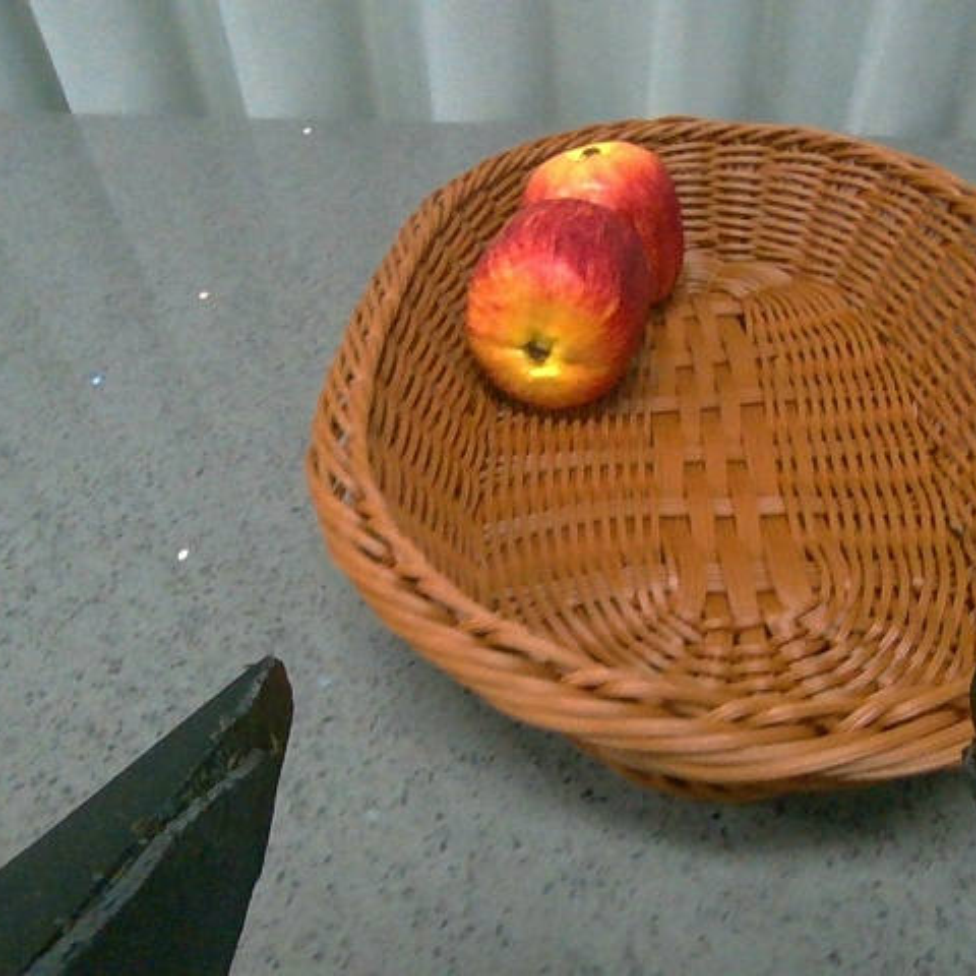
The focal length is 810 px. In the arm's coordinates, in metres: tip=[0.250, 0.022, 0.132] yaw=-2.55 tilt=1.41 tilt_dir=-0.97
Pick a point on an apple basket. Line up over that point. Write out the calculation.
Apple basket: pixel (885, 458)
Going straight down, the gripper lands: below the image
Error right in the image: about 0.107 m
Error up in the image: about 0.163 m
Image right, in the arm's axes = (cos(yaw), sin(yaw)) = (cos(-2.55), sin(-2.55)) = (-0.830, -0.558)
Image up, in the arm's axes = (-sin(yaw), cos(yaw)) = (0.558, -0.830)
Move = error right * image right + error up * image up = 0.107 * (-0.830, -0.558) + 0.163 * (0.558, -0.830) = (0.002, -0.195) m
Target = tip + move = (0.250, 0.022) + (0.002, -0.195) = (0.252, -0.173) m
Length of the move = sqrt(0.002^2 + (-0.195)^2) = 0.195 m
Lined up before the move (within 0.02 m)? 0.195 >= 0.02, so no
